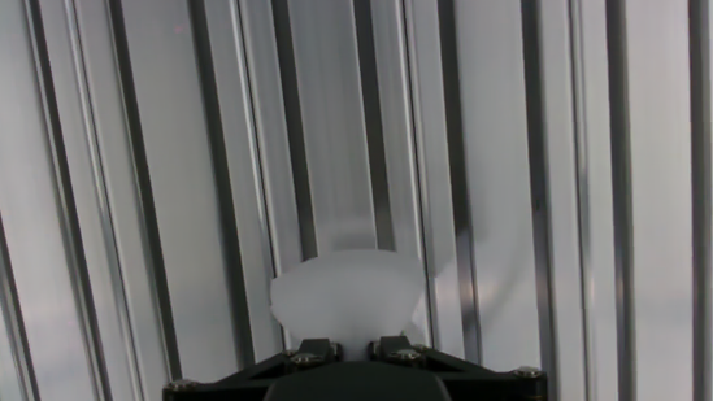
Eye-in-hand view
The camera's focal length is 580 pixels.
How far back from the lens is point (262, 27)?
Options: 285 mm | 183 mm
-> 285 mm
Camera distance of point (657, 252)?
Options: 35 mm | 72 mm | 303 mm | 148 mm
-> 303 mm
Looking at this photo, what's the depth of point (233, 229)?
Options: 567 mm | 1061 mm | 1985 mm | 303 mm
-> 303 mm
Say the depth of point (101, 177).
Options: 495 mm | 299 mm
-> 299 mm
From where this photo was taken, how far away is point (330, 56)?
Options: 287 mm | 624 mm | 132 mm | 1358 mm
-> 287 mm
Depth estimate for point (544, 31), please.
Options: 283 mm | 195 mm
-> 283 mm
How much distance separates the camera from point (533, 318)?
Options: 169 mm | 311 mm
-> 311 mm
